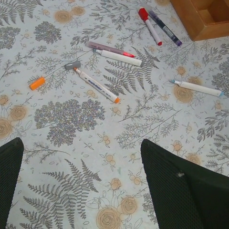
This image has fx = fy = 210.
- How far to the side of the end effector does the pens located at (x=96, y=85) lie, in inches?
- The side offset from the fingertips to the pens located at (x=96, y=85) works out to 0.9 inches right.
- How far ahead, along the approach direction, is the pens located at (x=96, y=85) from the gripper fingers, in inches?
- The fingertips would draw level with the pens located at (x=96, y=85) after a forward move of 8.8 inches.
